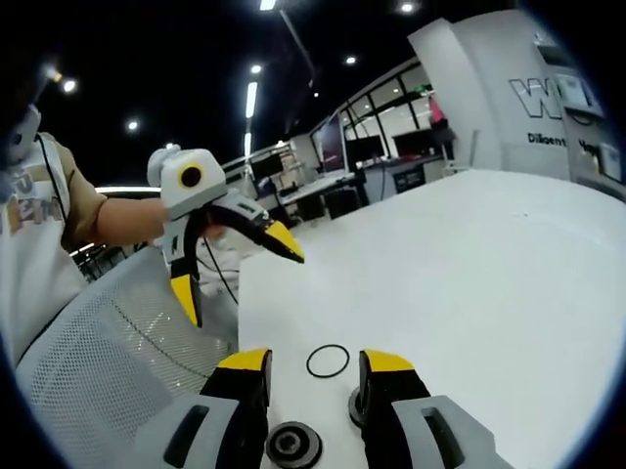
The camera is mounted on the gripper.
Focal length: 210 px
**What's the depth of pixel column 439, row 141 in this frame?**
~1.796 m

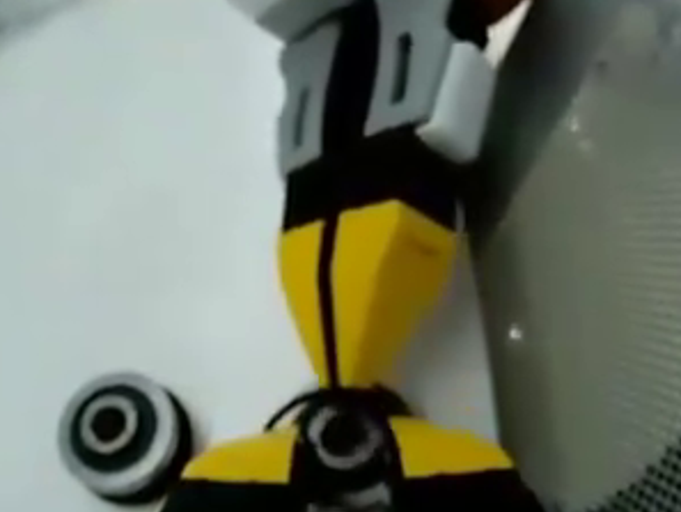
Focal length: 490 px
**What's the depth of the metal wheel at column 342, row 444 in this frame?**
~0.128 m

